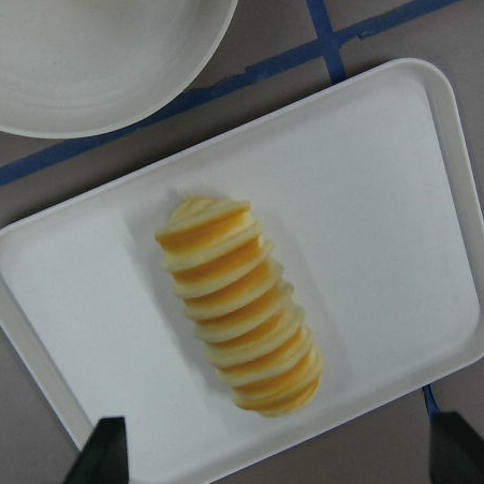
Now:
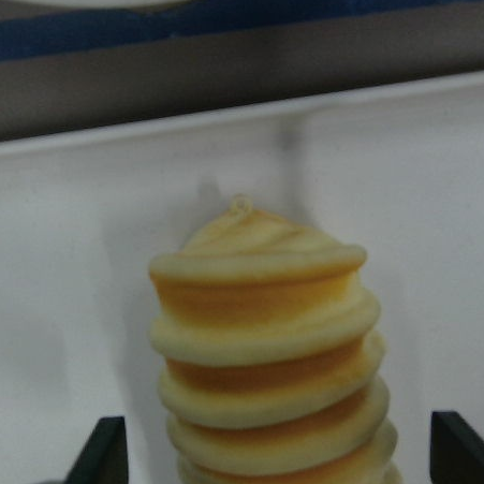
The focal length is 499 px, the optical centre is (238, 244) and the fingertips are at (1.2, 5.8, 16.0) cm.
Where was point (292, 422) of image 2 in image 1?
[234, 283]
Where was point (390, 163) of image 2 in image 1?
[254, 159]
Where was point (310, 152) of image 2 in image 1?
[215, 164]
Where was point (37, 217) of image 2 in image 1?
[95, 228]
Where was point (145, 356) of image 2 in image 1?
[162, 281]
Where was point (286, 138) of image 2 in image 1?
[201, 161]
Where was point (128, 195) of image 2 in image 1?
[135, 206]
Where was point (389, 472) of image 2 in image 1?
[293, 305]
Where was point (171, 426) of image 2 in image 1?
[184, 309]
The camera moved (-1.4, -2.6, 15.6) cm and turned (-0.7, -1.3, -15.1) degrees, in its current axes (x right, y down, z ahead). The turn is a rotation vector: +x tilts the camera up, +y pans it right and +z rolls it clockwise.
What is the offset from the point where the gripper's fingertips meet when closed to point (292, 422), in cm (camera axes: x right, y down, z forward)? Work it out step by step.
Match in image 1: (234, 283)
Lens distortion: small
With the camera's turn undone = (234, 283) rotated by (0.7, 1.3, 15.1) degrees = (236, 276)
Parallax in y = 276 - 422 = -146 px
Pixels from centre = 276 - 244 = 32 px
Depth = (focal length * move down - pixels from centre * move ahead) / parallax = (499 * (-2.6) - 32 * 15.6) / (-146) = (-1297.4 - 499.2) / (-146) = -1796.6 / (-146) = 12.3 cm
Right of the camera = (x - centre x) * depth / focal length = (292 - 238) * 12.3 / 499 = 1.3 cm
Down from the camera = (y - centre y) * depth / focal length = (422 - 244) * 12.3 / 499 = 4.4 cm
From the fingertips = (right, down, depth) - fingertips = (1.3, 4.4, 12.3) - (1.2, 5.8, 16.0) = (0.1, -1.4, -3.7) cm
If I closed now, would that point be between the fingertips? maybe
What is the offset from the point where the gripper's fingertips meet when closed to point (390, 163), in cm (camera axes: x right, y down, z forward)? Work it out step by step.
Match in image 1: (254, 159)
Lens distortion: small
With the camera's turn undone = (254, 159) rotated by (0.7, 1.3, 15.1) degrees = (288, 161)
Parallax in x = 288 - 390 = -102 px
Pixels from centre = 288 - 238 = 50 px
Depth = (focal length * move right - pixels from centre * move ahead) / parallax = (499 * (-1.4) - 50 * 15.6) / (-102) = (-698.6 - 780) / (-102) = -1478.6 / (-102) = 14.5 cm
Right of the camera = (x - centre x) * depth / focal length = (390 - 238) * 14.5 / 499 = 4.4 cm
Down from the camera = (y - centre y) * depth / focal length = (163 - 244) * 14.5 / 499 = -2.4 cm
From the fingertips = (right, down, depth) - fingertips = (4.4, -2.4, 14.5) - (1.2, 5.8, 16.0) = (3.2, -8.2, -1.5) cm
If I closed now, would that point be between the fingertips? no
